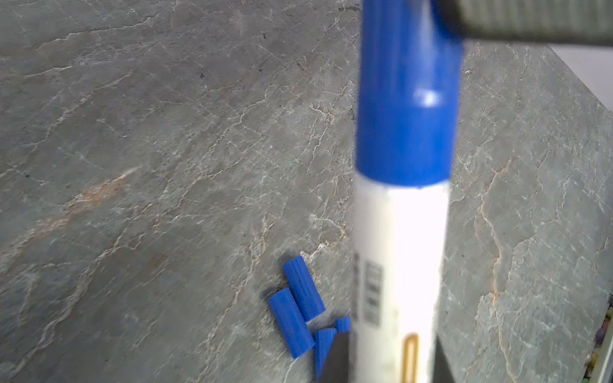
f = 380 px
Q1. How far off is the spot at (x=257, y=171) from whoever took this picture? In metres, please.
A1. About 0.267 metres.

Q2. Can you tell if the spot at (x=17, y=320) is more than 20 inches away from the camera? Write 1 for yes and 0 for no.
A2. 0

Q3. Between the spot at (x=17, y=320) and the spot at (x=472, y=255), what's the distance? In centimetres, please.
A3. About 27.3 centimetres.

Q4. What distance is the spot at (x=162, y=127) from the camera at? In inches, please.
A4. About 10.3 inches.

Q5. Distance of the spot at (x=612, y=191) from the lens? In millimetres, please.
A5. About 370 millimetres.

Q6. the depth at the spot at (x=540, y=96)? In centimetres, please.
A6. About 39.7 centimetres.

